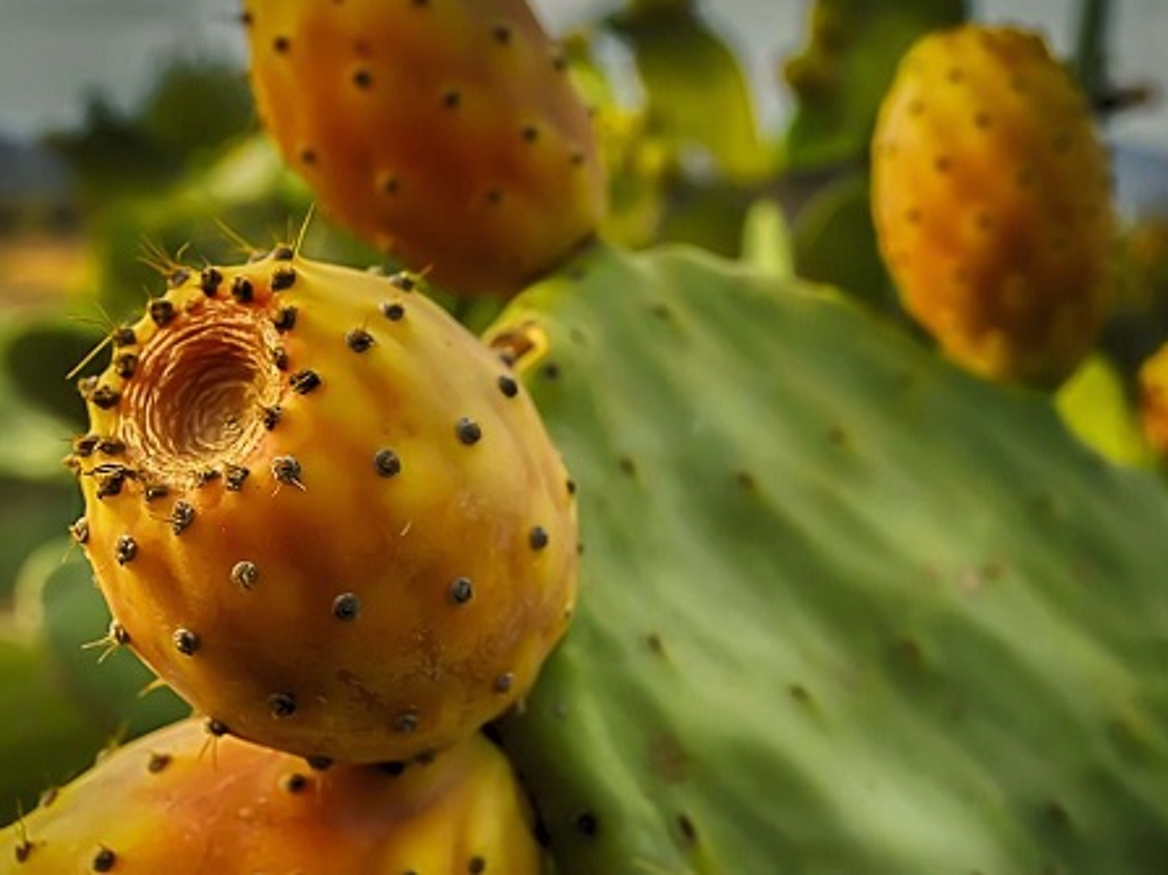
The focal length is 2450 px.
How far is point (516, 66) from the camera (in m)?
0.36
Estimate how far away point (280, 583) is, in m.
0.27
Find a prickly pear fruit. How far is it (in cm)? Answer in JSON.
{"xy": [322, 510], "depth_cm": 27.4}
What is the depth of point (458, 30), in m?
0.36
